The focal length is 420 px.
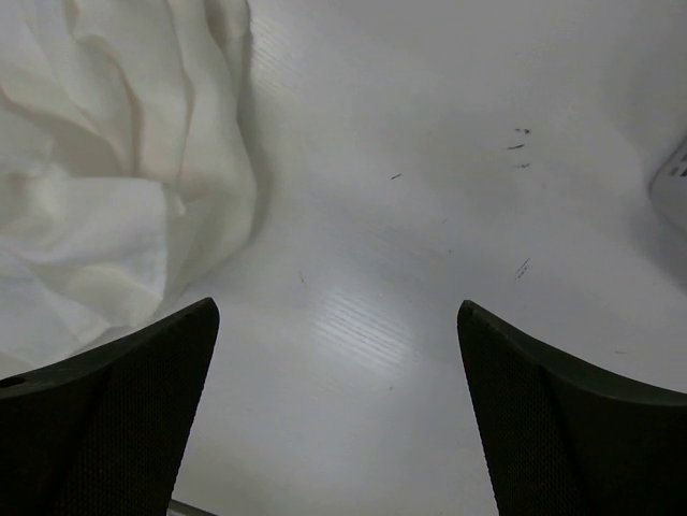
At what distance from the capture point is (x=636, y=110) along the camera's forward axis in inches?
10.66

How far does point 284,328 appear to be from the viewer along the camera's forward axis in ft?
1.033

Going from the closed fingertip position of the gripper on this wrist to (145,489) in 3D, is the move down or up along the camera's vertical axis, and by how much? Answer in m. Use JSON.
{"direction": "down", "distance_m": 0.036}

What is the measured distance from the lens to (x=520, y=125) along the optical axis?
10.64 inches

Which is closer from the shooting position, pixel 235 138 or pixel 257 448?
pixel 235 138

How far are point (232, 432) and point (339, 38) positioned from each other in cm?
30.7

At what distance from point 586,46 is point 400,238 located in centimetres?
16.4

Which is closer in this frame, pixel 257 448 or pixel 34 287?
pixel 34 287

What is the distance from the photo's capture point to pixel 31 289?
11.42 inches

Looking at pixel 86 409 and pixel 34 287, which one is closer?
pixel 86 409

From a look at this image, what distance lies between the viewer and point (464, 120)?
26.8 centimetres

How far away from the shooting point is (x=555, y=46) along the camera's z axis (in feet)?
0.836

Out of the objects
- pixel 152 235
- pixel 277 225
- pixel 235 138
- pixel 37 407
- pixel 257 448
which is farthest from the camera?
pixel 257 448

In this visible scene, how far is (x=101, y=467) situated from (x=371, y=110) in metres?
0.232

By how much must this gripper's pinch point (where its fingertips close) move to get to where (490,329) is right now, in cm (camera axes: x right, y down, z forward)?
(4.2, 0.1, -3.7)

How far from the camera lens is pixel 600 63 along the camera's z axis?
0.851 feet

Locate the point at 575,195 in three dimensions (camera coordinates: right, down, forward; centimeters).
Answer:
(15.4, -4.1, 28.9)

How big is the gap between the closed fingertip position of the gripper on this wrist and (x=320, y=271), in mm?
152

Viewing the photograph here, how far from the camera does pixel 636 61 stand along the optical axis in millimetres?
260

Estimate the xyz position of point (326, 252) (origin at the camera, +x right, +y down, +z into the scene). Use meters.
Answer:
(-0.018, -0.002, 0.295)

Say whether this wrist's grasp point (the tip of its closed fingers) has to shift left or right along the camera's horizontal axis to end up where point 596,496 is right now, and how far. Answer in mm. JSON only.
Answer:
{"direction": "right", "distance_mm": 45}

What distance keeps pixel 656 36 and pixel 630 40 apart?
0.62 inches

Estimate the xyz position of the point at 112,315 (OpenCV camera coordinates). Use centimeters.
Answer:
(-12.6, 3.2, 21.8)

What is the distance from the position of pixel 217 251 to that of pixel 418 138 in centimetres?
14.7

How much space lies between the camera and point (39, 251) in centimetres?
18.1

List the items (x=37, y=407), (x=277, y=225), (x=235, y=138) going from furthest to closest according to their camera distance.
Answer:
(x=277, y=225) → (x=235, y=138) → (x=37, y=407)

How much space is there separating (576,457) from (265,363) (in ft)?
0.925
